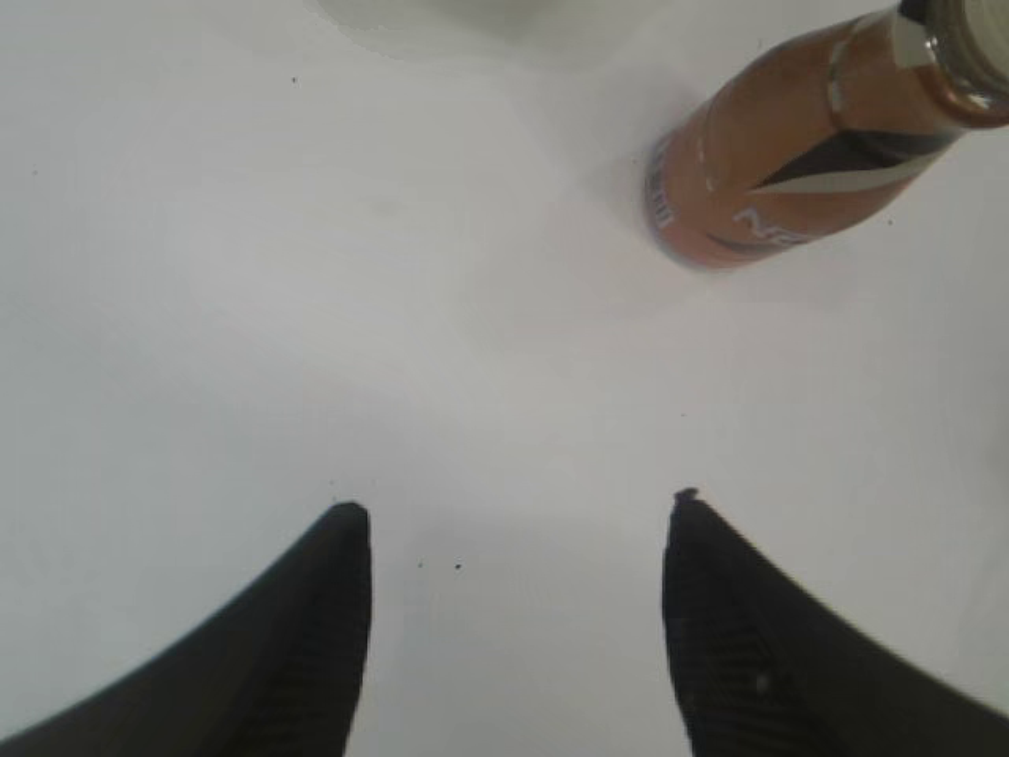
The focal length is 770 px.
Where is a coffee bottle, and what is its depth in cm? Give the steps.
Pixel: (789, 175)
Endpoints: (801, 35), (866, 218)
Size in pixels = sqrt((866 - 801)**2 + (218 - 35)**2) = 194 px
Real size ~ 5.1 cm
Depth = focal length * real size / size in pixels = 770 * 5.1 / 194 = 20.2 cm
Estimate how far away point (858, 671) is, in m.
0.07
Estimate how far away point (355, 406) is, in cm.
26.6
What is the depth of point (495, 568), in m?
0.27
